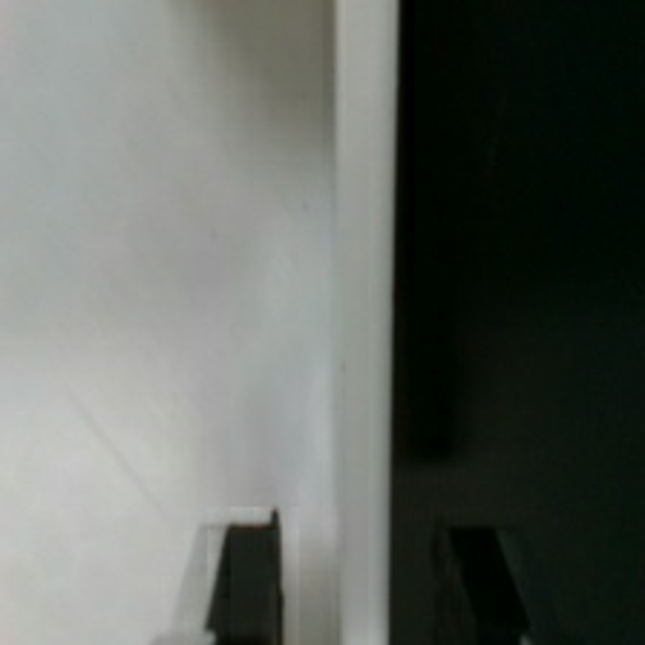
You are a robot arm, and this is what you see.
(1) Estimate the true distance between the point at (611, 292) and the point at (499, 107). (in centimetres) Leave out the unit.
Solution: 3.3
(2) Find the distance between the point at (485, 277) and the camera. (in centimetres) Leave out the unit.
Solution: 9.3
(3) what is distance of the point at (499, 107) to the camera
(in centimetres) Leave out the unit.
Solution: 8.7
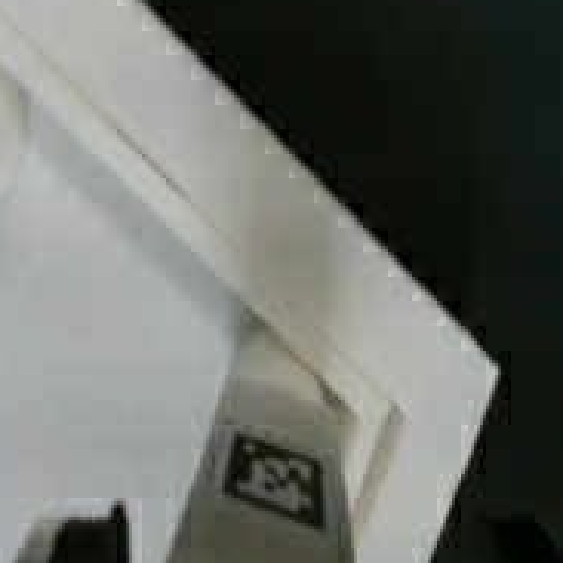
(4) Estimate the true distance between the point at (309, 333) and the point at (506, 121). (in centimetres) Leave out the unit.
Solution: 7.9
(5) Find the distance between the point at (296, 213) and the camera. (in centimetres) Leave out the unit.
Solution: 13.7
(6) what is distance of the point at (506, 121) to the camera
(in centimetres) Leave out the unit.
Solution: 16.3
